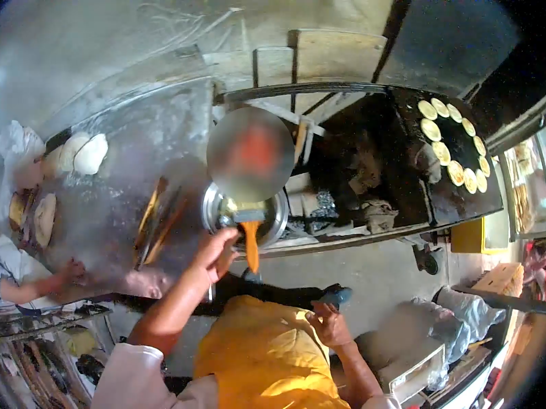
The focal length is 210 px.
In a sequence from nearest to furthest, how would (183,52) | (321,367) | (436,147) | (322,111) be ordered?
1. (321,367)
2. (183,52)
3. (436,147)
4. (322,111)

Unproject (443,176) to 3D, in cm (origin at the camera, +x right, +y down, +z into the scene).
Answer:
(63.0, -10.2, 57.3)

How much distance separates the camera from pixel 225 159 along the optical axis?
1.010 m

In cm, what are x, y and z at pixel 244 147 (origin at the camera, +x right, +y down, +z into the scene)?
(-14.2, -28.8, 101.8)

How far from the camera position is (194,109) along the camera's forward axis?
629mm

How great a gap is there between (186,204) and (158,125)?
328 mm

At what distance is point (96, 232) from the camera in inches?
21.67

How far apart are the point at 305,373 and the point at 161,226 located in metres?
0.528

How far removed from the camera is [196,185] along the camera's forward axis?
1.937ft

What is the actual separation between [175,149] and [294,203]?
2.400ft

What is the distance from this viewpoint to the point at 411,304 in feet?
3.666

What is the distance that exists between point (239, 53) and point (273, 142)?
0.527 metres

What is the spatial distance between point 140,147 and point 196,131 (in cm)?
22.7

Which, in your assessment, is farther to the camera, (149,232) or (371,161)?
(371,161)

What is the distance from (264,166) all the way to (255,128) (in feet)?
0.668

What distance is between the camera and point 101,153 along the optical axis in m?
0.603

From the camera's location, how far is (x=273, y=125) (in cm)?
102.0

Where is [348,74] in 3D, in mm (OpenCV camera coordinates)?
(307, -502, 664)

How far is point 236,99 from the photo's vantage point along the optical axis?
2.462 ft

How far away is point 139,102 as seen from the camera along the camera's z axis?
657 mm

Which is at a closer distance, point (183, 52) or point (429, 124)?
point (183, 52)

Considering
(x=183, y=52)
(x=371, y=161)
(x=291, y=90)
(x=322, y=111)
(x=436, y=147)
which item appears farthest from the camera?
(x=371, y=161)

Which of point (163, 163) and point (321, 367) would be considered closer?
point (321, 367)
